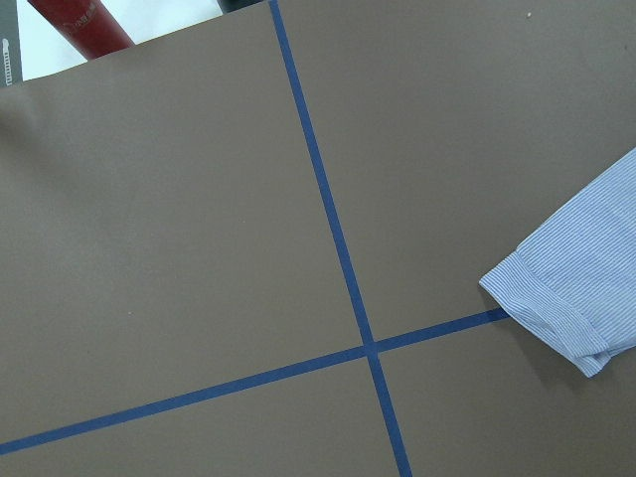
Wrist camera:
Q: For the surface at (433, 447) and the surface at (478, 104), which is farther from the camera?
A: The surface at (478, 104) is more distant.
Q: For the surface at (5, 230) and the surface at (434, 286), which is farther from the camera?
A: The surface at (5, 230) is more distant.
Q: Straight-line distance, the surface at (478, 104) to the surface at (121, 231)?
A: That's roughly 38.1 cm.
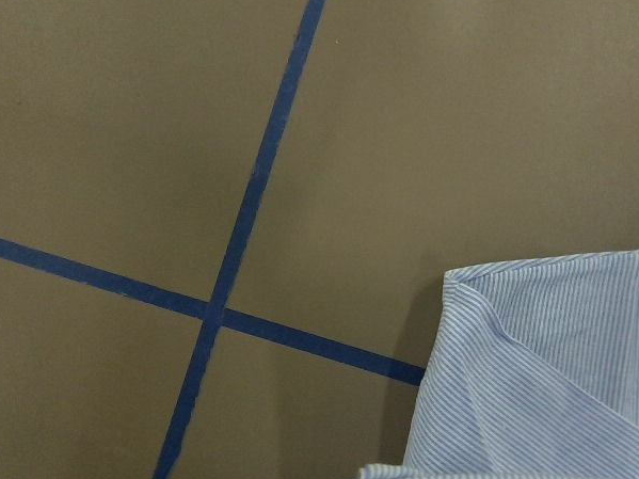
Q: Straight-line distance, the surface at (142, 336) to the surface at (501, 345)?
A: That's roughly 18.7 cm.
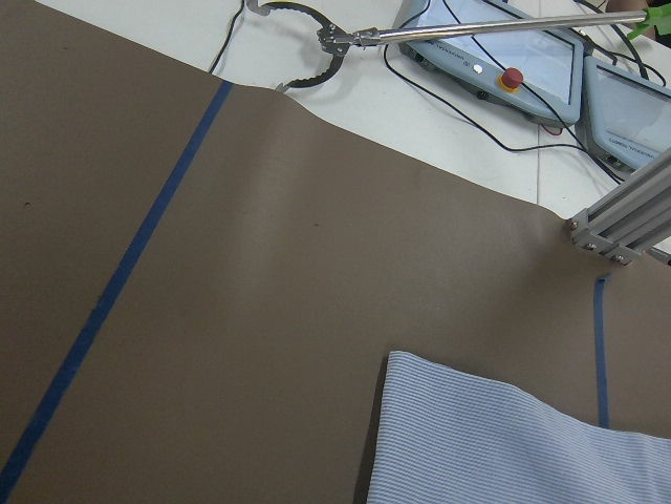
Q: Straight-line distance, the surface at (77, 432) to the surface at (386, 307)?
A: That's roughly 22.7 cm.
